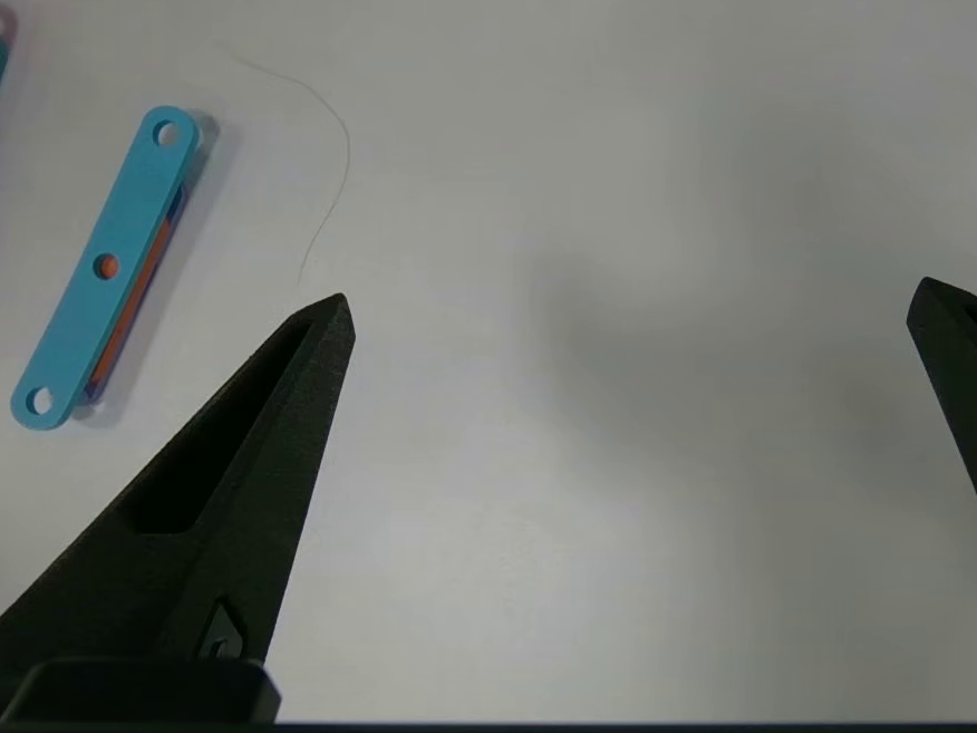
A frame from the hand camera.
<question>How long does the slanted blue strip at (155, 162) measure from end to end?</question>
<answer>About 11.7 centimetres</answer>
<question>Quick one: depth of the slanted blue strip at (155, 162)?</question>
<answer>About 24.7 centimetres</answer>
